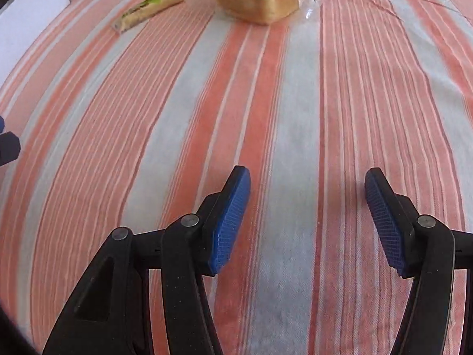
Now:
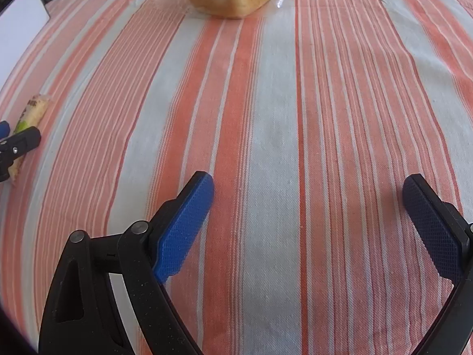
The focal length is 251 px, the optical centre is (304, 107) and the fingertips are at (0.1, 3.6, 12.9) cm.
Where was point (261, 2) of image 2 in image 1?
[288, 11]
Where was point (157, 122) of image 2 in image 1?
[183, 114]
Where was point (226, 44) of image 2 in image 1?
[253, 48]
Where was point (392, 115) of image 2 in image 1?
[406, 127]
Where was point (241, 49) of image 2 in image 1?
[268, 54]
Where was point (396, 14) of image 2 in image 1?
[413, 34]
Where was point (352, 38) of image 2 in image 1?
[372, 54]
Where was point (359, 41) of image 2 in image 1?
[378, 57]
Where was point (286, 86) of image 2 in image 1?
[310, 93]
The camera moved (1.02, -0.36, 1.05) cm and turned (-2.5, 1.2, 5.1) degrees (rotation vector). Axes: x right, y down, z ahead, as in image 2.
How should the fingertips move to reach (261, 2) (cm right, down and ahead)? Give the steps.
In image 1: (288, 11)
Lens distortion: too large to triangulate
Depth ≈ 19.9 cm
Right of the camera ≈ -3.8 cm
Down from the camera ≈ -9.0 cm
Offset = (right, down, depth) − fingertips = (-3.8, -9.0, 19.9) − (0.1, 3.6, 12.9) = (-3.9, -12.6, 7.0) cm
Between the fingers? no
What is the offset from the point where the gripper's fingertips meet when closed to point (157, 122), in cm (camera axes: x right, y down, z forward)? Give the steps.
In image 1: (183, 114)
Lens distortion: too large to triangulate
Depth ≈ 13.7 cm
Right of the camera ≈ -9.2 cm
Down from the camera ≈ 0.9 cm
Offset = (right, down, depth) − fingertips = (-9.2, 0.9, 13.7) − (0.1, 3.6, 12.9) = (-9.3, -2.7, 0.8) cm
Between the fingers? no
